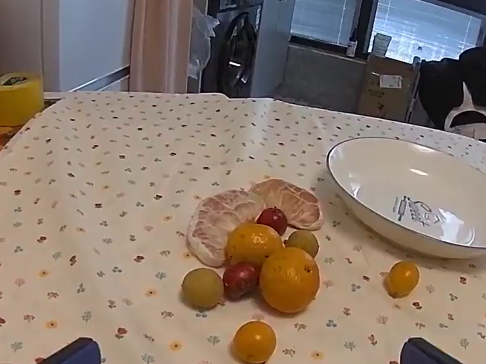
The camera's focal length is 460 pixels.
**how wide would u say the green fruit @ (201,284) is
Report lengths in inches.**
Roughly 1.1 inches.

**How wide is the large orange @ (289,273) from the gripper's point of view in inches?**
Roughly 1.6 inches.

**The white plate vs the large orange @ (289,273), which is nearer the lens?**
The large orange.

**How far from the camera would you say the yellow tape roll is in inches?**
Roughly 19.5 inches.

